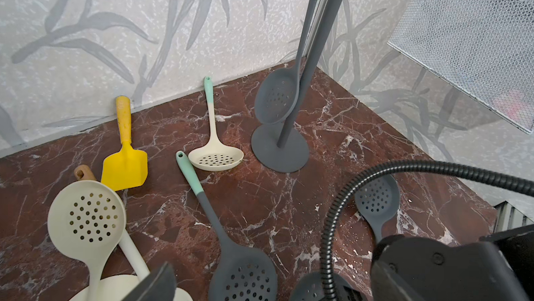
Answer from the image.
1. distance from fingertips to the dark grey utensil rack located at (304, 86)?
34.5 cm
